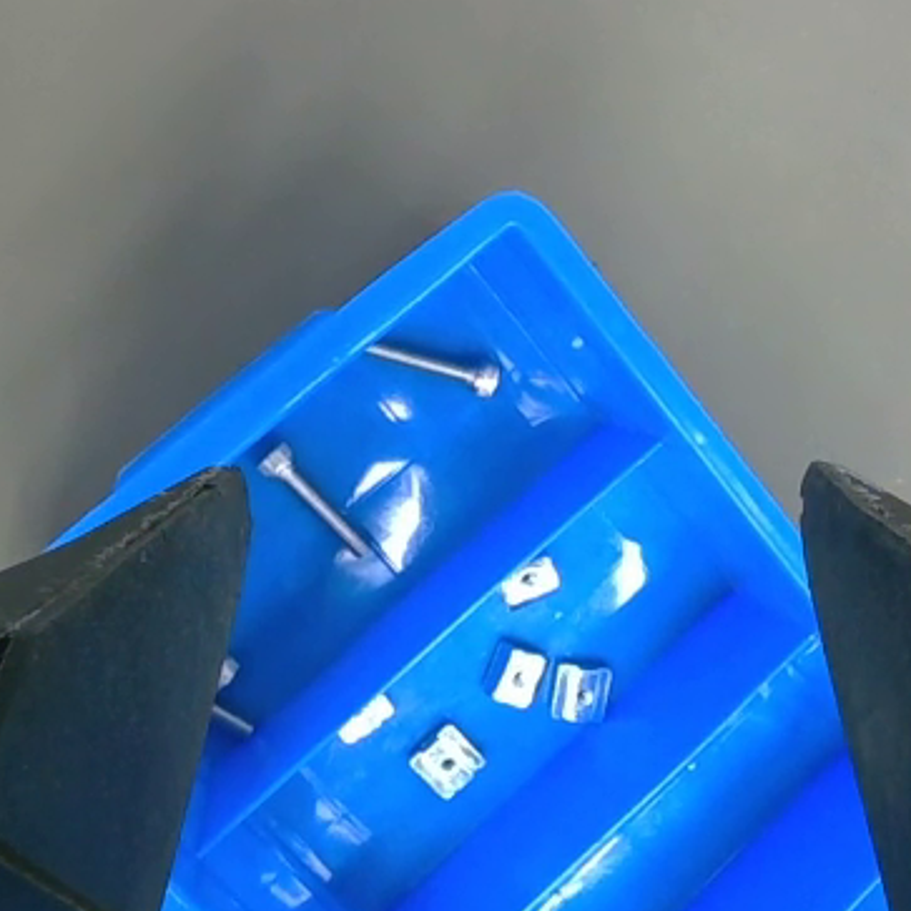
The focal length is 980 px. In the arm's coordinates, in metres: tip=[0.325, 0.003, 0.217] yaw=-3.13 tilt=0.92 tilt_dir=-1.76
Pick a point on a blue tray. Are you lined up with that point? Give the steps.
Blue tray: at (515, 217)
Where the gripper would land if lowered straight down: (385, 434)
Offset right in the image ≈ 0.027 m
Offset up in the image ≈ 0.062 m
Image right, in the arm's axes = (cos(yaw), sin(yaw)) = (cos(-3.13), sin(-3.13)) = (-1.000, -0.012)
Image up, in the arm's axes = (-sin(yaw), cos(yaw)) = (0.012, -1.000)
Move = offset right × image right + offset up × image up = 0.027 × (-1.000, -0.012) + 0.062 × (0.012, -1.000) = (-0.026, -0.062) m
Target = tip + move = (0.325, 0.003) + (-0.026, -0.062) = (0.299, -0.059) m
Length of the move = √((-0.026)² + (-0.062)²) = 0.067 m
Lined up (within 0.02 m)? 0.067 ≥ 0.02, so no
